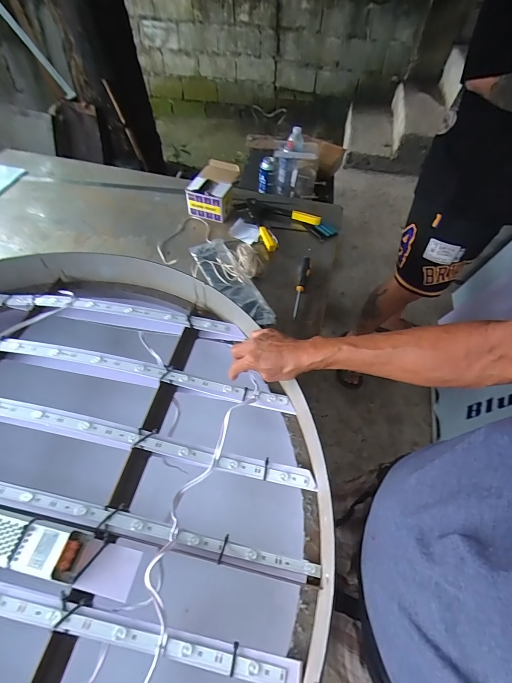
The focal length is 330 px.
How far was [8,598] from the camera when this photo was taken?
1.271ft

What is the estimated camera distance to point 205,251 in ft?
2.99

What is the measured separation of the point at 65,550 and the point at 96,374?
0.27 metres

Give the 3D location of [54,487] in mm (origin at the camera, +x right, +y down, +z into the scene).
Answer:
(-331, 241, 550)

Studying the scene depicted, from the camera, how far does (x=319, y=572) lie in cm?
42.3

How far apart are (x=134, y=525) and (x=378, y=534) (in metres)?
0.30

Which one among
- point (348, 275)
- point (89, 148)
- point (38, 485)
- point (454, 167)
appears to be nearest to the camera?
point (38, 485)

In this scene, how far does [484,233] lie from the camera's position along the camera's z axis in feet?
3.55

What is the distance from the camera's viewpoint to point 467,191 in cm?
102.4

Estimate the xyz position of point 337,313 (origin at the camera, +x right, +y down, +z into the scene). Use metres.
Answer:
(0.435, -0.147, 1.785)

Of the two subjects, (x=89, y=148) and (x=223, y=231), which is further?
(x=89, y=148)

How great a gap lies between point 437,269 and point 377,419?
0.68m

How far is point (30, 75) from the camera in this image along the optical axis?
76.03 inches

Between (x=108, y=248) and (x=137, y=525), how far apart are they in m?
0.75

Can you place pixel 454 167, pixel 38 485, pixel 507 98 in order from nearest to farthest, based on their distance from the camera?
pixel 38 485, pixel 507 98, pixel 454 167

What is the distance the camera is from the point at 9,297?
2.227ft

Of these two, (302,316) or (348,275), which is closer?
(302,316)

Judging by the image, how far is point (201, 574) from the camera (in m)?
0.51

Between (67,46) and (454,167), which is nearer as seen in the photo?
(454,167)

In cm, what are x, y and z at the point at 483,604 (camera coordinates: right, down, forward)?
(16.9, 19.6, 24.9)

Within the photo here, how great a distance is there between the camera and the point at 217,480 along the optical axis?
1.808ft

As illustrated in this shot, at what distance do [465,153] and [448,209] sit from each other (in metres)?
0.17

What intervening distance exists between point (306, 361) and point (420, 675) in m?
0.33
